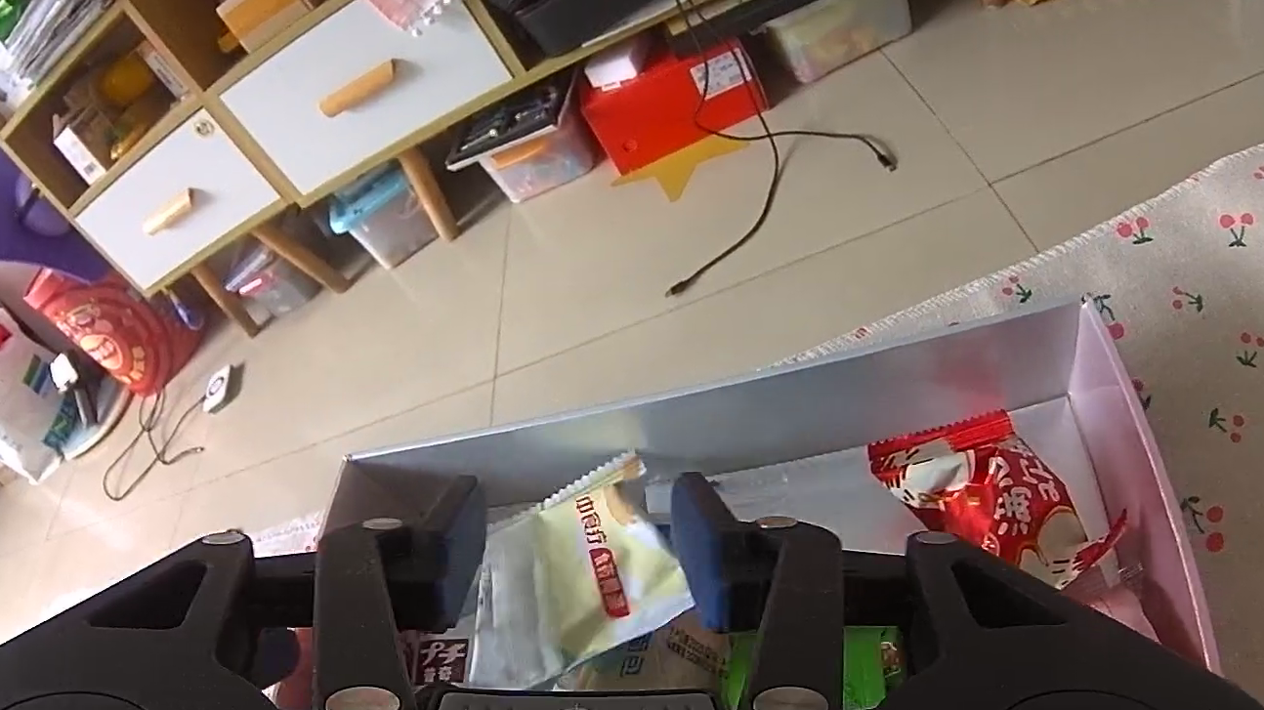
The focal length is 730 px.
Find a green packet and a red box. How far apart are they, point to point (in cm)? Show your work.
Green packet: at (861, 689), depth ≈ 12.6 cm
Red box: at (660, 111), depth ≈ 90.8 cm
Difference in the image plane ≈ 34.0 cm
Depth difference = 90.8 − 12.6 = 78.2 cm
Total distance = √(difference in the image plane² + depth difference²) = √(34.0² + 78.2²) = 85.3 cm
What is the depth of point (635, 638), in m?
0.163
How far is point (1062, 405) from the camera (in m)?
0.184
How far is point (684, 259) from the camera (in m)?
0.816
